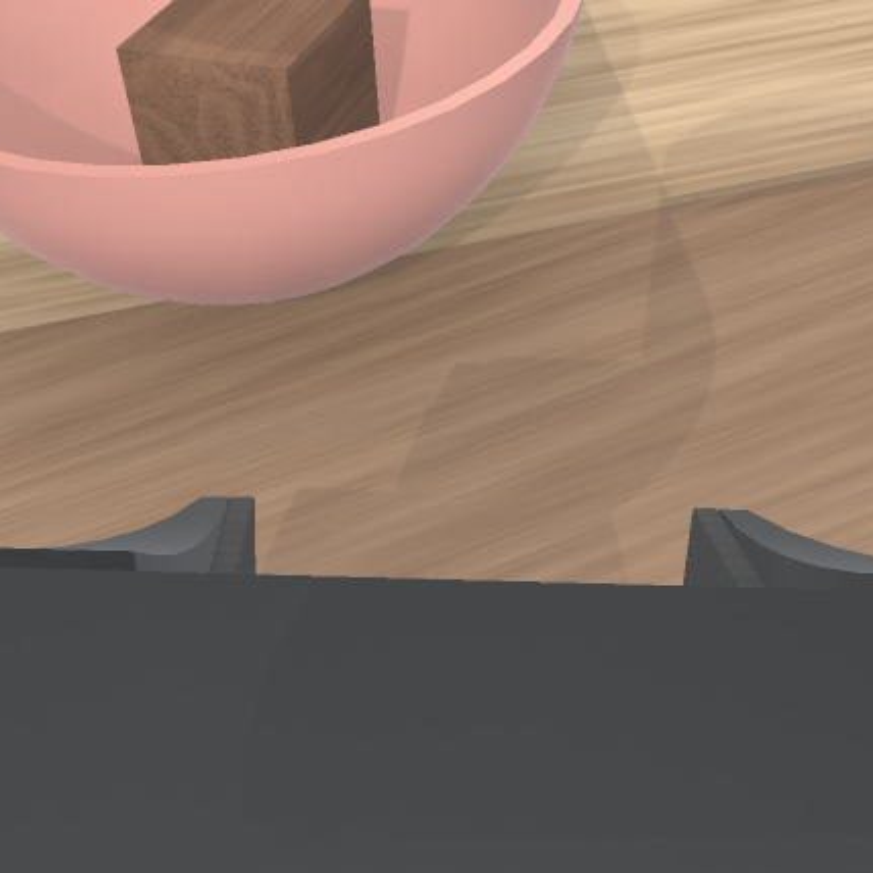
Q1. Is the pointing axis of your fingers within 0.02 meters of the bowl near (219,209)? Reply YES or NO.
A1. NO

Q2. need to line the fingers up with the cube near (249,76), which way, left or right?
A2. Measured against the claw, the cube near (249,76) lies left.

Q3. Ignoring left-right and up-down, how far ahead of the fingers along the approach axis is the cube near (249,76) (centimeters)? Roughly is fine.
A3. Counting only the direction the gripper points, the cube near (249,76) is ahead of the jaw tips by 11 centimeters.

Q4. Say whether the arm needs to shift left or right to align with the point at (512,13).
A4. With respect to the fingers, the point at (512,13) is located on the right.

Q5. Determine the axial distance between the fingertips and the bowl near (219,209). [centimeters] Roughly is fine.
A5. The bowl near (219,209) lies ahead of the gripper tips, along the gripper axis, by 7 centimeters.

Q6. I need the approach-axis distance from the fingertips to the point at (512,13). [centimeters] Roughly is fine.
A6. The axial distance from the jaws to the point at (512,13) is 14 centimeters.

